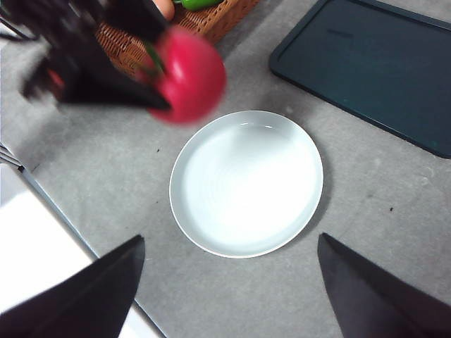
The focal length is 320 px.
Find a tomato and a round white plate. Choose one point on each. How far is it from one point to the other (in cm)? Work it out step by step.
Tomato: pixel (192, 84), depth ≈ 22.0 cm
Round white plate: pixel (246, 183), depth ≈ 38.5 cm
Offset in the image plane ≈ 9.0 cm
Depth offset = 38.5 − 22.0 = 16.5 cm
Total distance = √(offset in the image plane² + depth offset²) = √(9.0² + 16.5²) = 18.8 cm
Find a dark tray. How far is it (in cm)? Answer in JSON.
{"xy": [375, 58], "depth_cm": 40.3}
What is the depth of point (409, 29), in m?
0.405
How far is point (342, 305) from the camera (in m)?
0.101
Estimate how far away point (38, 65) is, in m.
0.233
